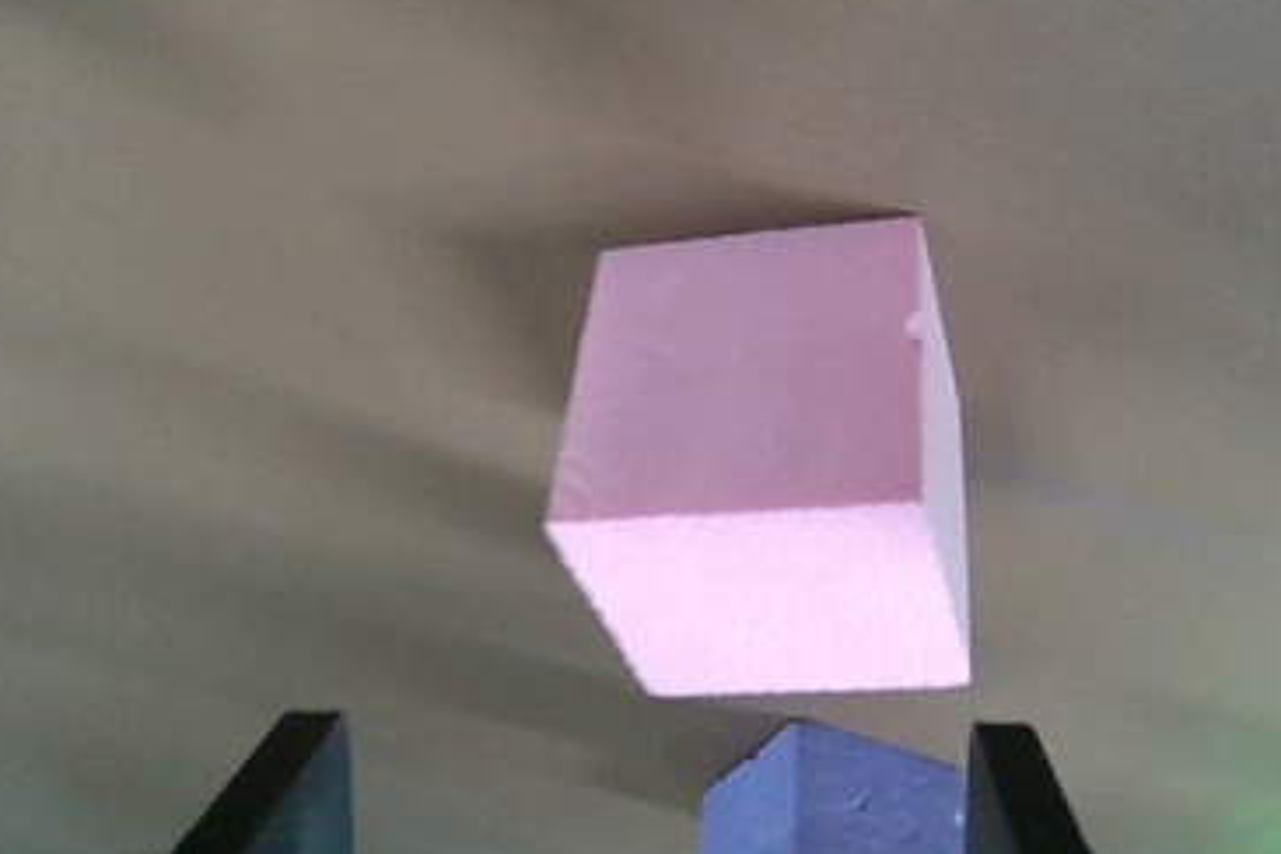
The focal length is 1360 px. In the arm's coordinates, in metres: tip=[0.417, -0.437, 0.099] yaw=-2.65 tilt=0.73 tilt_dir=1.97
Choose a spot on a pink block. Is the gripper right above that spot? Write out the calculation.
Pink block: pixel (768, 512)
Spot straight below the gripper: (729, 194)
Offset right in the picture ≈ 0.010 m
Offset up in the picture ≈ -0.009 m
Picture right, in the arm's axes = (cos(yaw), sin(yaw)) = (cos(-2.65), sin(-2.65)) = (-0.882, -0.472)
Picture up, in the arm's axes = (-sin(yaw), cos(yaw)) = (0.472, -0.882)
Move = offset right * picture right + offset up * picture up = 0.010 * (-0.882, -0.472) + (-0.009) * (0.472, -0.882) = (-0.013, 0.003) m
New position = tip + move = (0.417, -0.437) + (-0.013, 0.003) = (0.404, -0.434) m
Length of the move = sqrt((-0.013)^2 + 0.003^2) = 0.013 m
Lined up (within 0.02 m)? 0.013 < 0.02, so yes
